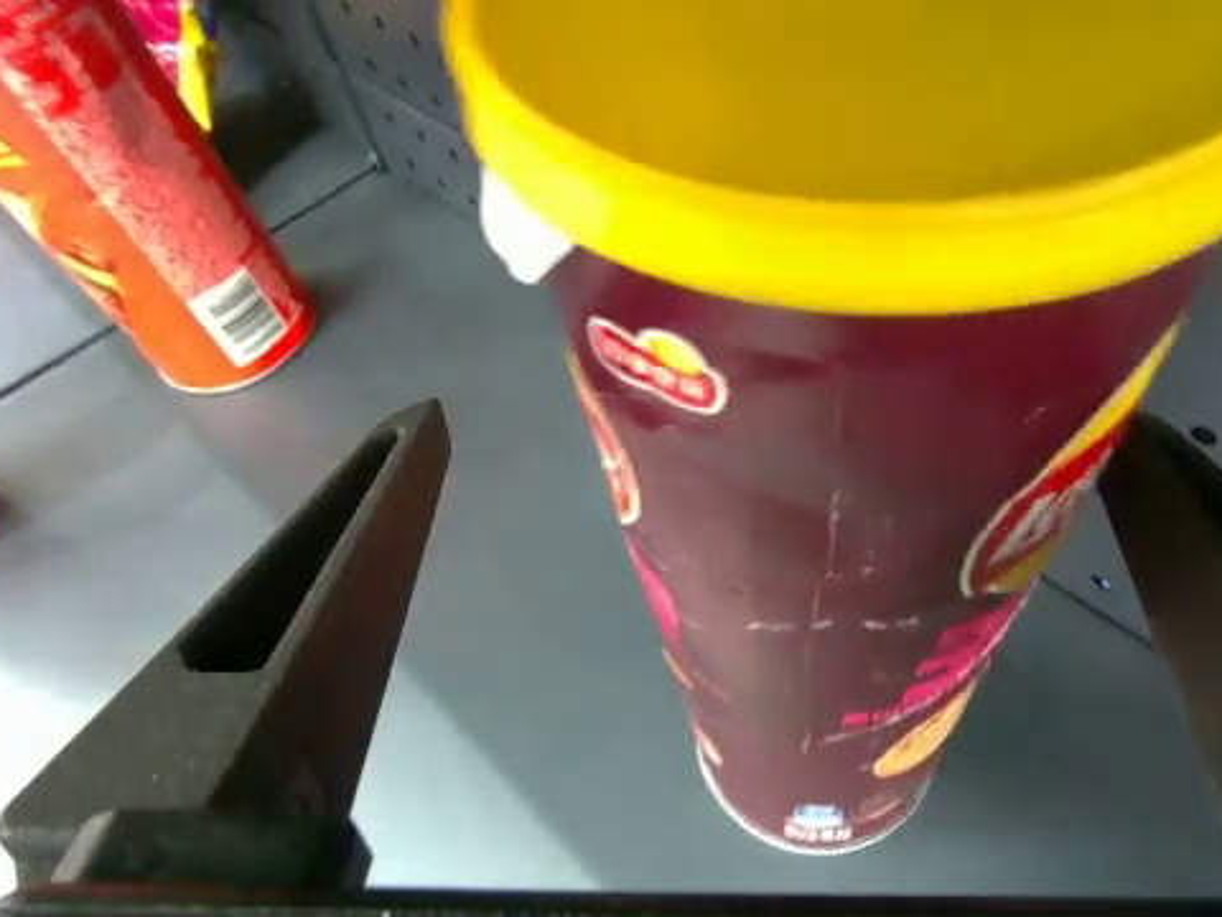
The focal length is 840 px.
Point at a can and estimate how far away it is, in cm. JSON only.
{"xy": [26, 77], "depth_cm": 22.6}
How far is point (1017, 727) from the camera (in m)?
0.235
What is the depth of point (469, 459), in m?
0.305
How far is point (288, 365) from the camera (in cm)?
33.7
